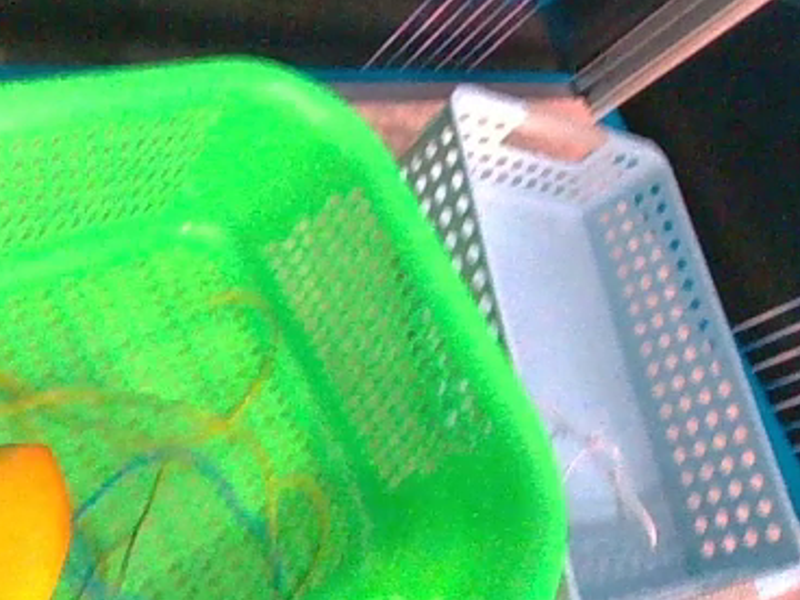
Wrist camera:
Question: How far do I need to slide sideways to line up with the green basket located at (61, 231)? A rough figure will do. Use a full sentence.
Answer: The horizontal offset in the image from the tool tip to the green basket is 18 cm to the left.

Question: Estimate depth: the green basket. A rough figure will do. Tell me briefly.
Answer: The green basket sits 36 cm from the camera.

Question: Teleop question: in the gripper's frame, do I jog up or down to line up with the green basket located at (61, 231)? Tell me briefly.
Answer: Move the gripper down.

